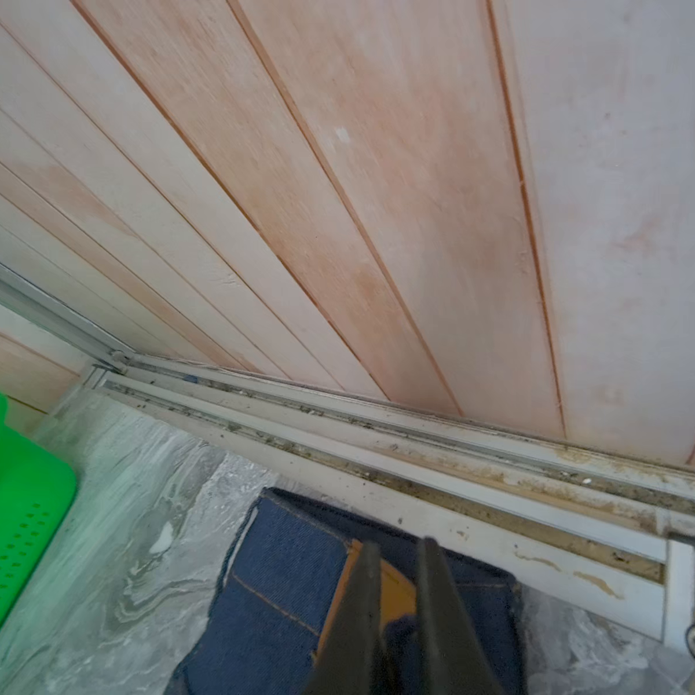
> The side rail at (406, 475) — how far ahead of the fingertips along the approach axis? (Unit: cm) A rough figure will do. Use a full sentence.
The approach-axis offset between the TCP and the side rail at (406, 475) is 13cm.
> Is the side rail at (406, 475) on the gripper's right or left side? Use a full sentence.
The side of the gripper that the side rail at (406, 475) is on is the right.
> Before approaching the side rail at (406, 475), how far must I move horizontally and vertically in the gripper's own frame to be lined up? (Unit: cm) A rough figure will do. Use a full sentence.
The in-plane displacement from the gripper axis to the side rail at (406, 475) amounts to 1cm right and 10cm down.
